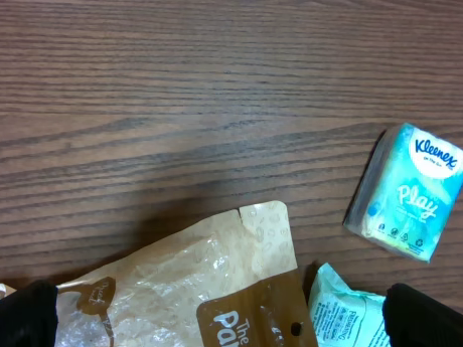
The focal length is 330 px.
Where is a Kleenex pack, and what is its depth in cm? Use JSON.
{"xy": [410, 193], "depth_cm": 19.6}
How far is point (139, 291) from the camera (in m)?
0.171
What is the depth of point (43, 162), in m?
0.208
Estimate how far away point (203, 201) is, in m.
0.215
